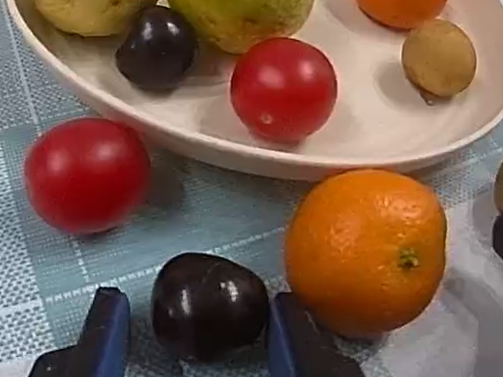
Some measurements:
As the camera sees it, how much left or right, up or down, and forward or back does the cream oval plate at pixel (381, 124) need to travel to get to the red tomato at pixel (87, 169)?
=> left by 8.7 centimeters, down by 1.4 centimeters, back by 5.2 centimeters
Hey, can you tell me if the red tomato at pixel (87, 169) is narrower than 6 centimeters?
=> yes
